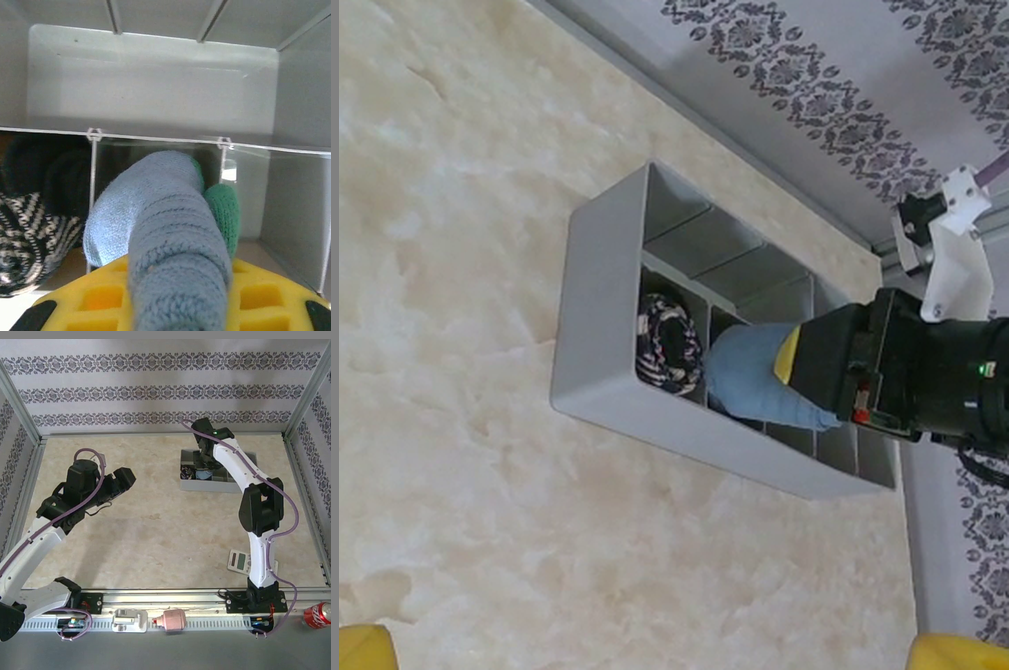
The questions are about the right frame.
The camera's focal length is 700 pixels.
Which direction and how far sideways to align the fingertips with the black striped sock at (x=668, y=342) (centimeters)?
0.9 centimetres to the right.
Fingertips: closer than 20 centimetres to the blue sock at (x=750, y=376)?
No.
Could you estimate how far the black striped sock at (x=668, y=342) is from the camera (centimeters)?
Approx. 40.6 centimetres.
